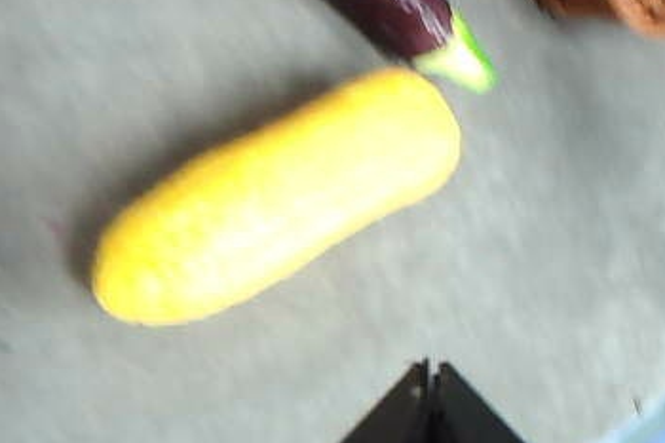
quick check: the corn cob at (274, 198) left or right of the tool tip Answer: left
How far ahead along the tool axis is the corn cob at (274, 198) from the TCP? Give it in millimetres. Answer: 111
